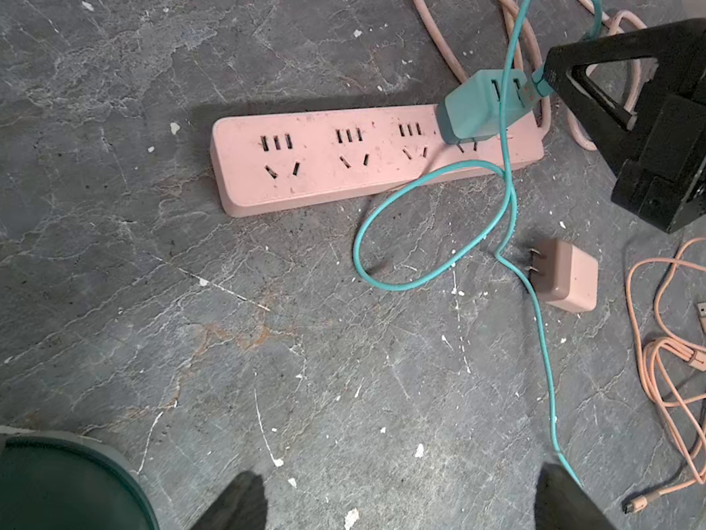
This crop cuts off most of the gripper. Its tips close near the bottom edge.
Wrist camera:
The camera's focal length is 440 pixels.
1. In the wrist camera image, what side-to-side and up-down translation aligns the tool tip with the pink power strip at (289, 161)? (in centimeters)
5.7 cm to the left, 2.2 cm up
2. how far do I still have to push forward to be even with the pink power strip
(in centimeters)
16.2 cm
